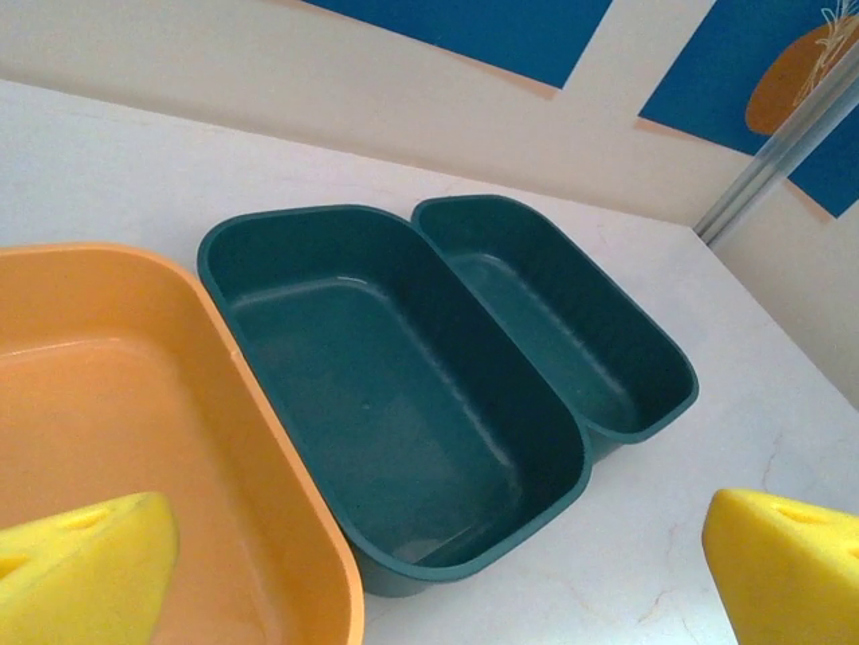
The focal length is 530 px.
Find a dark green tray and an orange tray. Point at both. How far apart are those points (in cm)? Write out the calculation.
Dark green tray: pixel (389, 403), depth ≈ 34.9 cm
Orange tray: pixel (275, 457), depth ≈ 23.4 cm
Gap in the image plane ≈ 4.2 cm
Depth gap = 34.9 - 23.4 = 11.5 cm
Distance = sqrt(gap in the image plane^2 + depth gap^2) = sqrt(4.2^2 + 11.5^2) = 12.2 cm
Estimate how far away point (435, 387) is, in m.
0.37
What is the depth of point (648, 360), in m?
0.44
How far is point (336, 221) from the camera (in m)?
0.37
